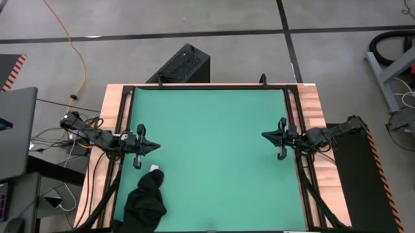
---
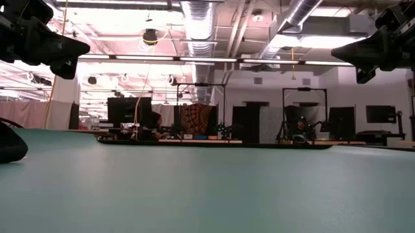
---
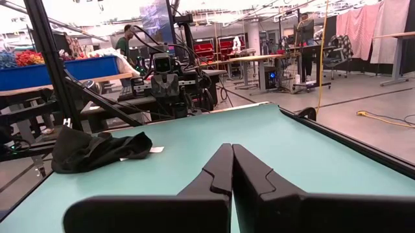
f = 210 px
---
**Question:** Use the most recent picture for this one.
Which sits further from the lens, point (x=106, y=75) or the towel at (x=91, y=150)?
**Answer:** point (x=106, y=75)

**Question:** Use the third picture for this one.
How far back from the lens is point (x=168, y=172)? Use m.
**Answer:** roughly 0.523 meters

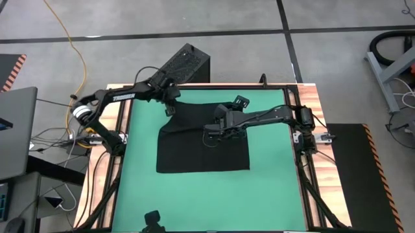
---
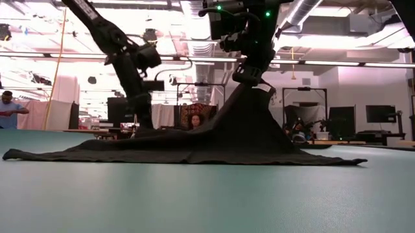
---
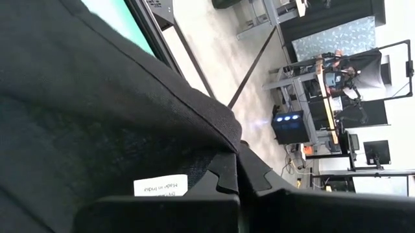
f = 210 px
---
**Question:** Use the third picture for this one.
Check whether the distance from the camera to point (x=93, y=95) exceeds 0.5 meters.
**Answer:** yes

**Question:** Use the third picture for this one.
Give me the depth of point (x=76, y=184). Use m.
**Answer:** roughly 0.513 meters

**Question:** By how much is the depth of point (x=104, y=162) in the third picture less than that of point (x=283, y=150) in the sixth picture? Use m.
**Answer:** 3.045 meters

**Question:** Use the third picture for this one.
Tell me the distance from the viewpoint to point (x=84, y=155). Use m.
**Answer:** roughly 0.596 meters

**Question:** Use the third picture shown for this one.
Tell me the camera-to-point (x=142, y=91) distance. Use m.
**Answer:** roughly 1.268 meters

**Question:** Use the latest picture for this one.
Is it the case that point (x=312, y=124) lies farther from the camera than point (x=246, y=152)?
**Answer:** yes

